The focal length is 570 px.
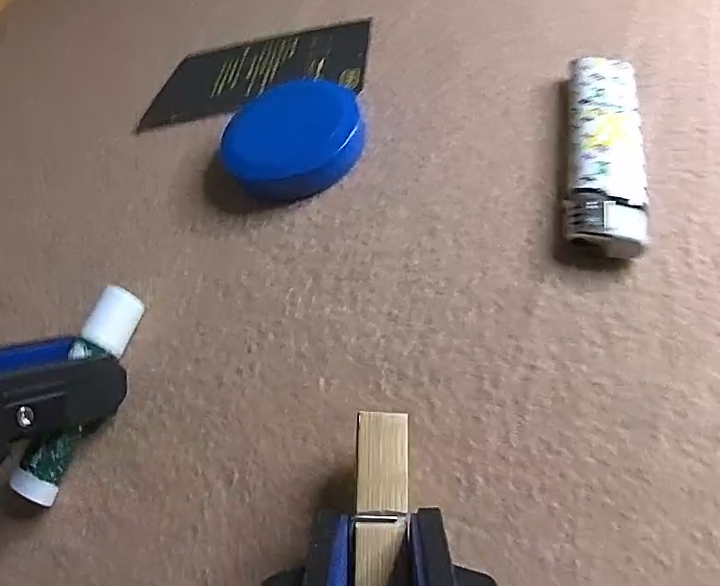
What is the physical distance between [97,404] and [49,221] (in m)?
0.112

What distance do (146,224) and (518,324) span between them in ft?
0.452

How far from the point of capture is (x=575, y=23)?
0.210 metres

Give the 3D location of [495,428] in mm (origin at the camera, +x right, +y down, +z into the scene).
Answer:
(34, 34, 137)

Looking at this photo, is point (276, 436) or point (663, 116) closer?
point (276, 436)

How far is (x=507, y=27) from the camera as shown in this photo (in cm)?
21.5

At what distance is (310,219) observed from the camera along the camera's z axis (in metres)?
0.183

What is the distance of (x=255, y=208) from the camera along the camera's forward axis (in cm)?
19.1

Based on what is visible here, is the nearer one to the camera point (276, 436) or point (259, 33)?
point (276, 436)

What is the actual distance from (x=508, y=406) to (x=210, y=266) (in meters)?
0.105

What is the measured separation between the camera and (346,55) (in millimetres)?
224

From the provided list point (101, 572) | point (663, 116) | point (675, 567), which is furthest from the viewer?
point (663, 116)

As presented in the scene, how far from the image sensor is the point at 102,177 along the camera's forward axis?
0.734 ft

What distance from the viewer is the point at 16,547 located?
150 millimetres

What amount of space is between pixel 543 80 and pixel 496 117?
0.093ft

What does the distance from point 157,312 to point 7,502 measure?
0.086 meters

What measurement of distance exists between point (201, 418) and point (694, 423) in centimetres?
13.7

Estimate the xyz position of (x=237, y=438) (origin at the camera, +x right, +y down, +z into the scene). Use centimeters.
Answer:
(-3.4, 4.0, 15.1)

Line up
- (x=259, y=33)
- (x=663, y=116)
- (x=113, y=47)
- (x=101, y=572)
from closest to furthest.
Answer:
1. (x=101, y=572)
2. (x=663, y=116)
3. (x=259, y=33)
4. (x=113, y=47)

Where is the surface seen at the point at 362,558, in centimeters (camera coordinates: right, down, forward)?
(0.0, 5.3, 10.5)

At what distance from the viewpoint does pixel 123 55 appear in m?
0.276

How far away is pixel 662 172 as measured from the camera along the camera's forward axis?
165 mm

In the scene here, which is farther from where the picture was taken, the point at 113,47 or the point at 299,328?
the point at 113,47
